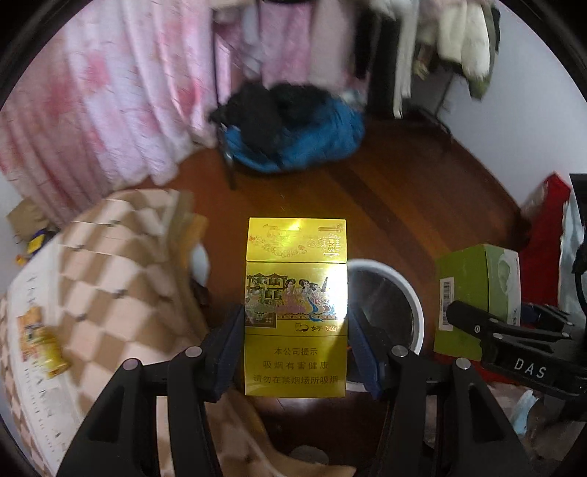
At what distance from the camera does point (449, 251) appear (mm)?
786

As seen in the photo, which lies farther from the camera: point (335, 409) or point (297, 114)?
point (297, 114)

Point (221, 418) and point (190, 163): how much farther off is the second one (mm)?
751

depth of point (212, 225)
Give it in mm.
786

How far from point (335, 409) is point (297, 114) (mm)?
958

Looking at this photo, what's the depth of point (441, 204) (mm)?
913

